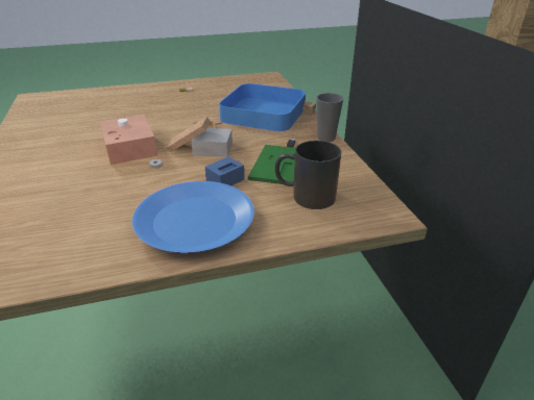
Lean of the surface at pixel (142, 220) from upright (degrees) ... 62
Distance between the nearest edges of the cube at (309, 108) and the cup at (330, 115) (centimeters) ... 12
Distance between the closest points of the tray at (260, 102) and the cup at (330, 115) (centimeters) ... 8
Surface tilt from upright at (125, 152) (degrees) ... 0
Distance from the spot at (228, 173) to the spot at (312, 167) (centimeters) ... 20
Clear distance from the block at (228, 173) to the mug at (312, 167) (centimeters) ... 9
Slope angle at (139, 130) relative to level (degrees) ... 0
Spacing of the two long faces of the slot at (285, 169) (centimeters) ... 2
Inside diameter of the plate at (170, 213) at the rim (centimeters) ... 22
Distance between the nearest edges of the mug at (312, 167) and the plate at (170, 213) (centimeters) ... 8
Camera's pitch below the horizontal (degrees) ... 34
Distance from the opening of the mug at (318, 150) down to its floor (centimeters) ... 11
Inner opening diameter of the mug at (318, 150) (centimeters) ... 9
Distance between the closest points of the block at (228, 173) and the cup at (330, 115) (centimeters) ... 27
